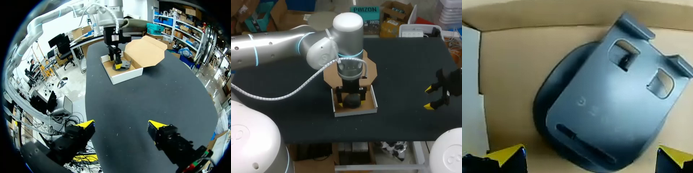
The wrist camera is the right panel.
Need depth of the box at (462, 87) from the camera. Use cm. 10.5 centimeters
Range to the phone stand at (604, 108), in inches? 3.8 inches
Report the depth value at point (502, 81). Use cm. 11.8 centimeters
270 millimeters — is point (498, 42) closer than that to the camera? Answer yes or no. yes
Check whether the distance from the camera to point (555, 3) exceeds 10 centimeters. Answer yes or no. no
